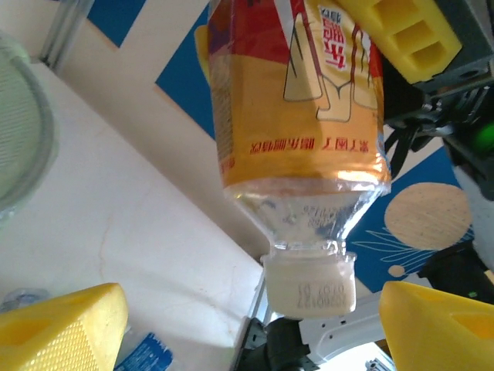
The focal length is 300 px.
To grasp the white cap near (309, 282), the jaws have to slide right.
